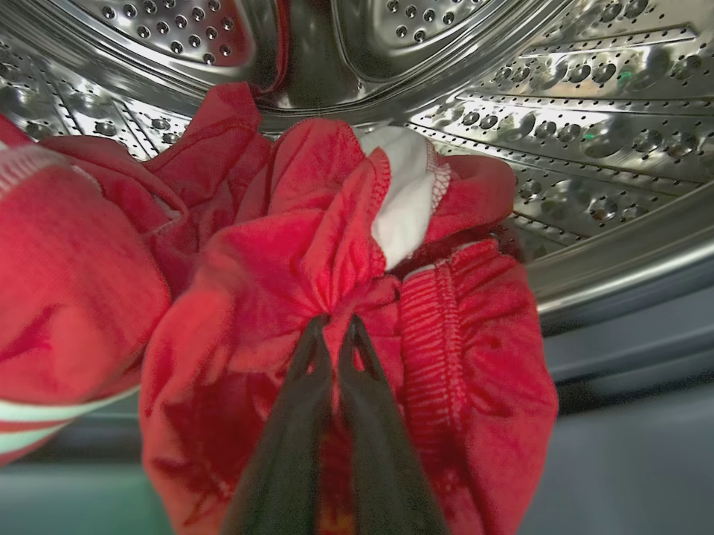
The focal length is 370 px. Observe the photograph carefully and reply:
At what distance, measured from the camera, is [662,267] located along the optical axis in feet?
0.30

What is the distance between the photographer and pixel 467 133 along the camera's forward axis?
0.907 ft

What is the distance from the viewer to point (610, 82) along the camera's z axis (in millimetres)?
219

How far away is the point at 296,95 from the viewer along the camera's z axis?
1.036ft

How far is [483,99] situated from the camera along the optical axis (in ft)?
0.91

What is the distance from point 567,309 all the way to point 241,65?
29.3 centimetres

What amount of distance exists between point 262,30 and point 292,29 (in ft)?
0.08

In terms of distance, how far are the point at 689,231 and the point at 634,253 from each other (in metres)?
0.01

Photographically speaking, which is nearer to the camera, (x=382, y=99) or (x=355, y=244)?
(x=355, y=244)

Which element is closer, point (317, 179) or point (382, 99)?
point (317, 179)

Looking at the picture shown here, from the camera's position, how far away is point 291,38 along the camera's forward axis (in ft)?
0.90

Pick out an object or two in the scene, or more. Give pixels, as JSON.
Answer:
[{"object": "clothes", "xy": [273, 268]}]

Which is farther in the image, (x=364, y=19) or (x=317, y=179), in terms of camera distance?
(x=364, y=19)

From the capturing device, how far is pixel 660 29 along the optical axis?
0.20 meters

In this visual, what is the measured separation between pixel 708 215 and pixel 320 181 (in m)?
0.11

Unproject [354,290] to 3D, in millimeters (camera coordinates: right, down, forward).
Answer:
(-1, 7, 115)

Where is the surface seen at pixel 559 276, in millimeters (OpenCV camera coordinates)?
(61, 3, 111)

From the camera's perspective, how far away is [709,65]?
185mm
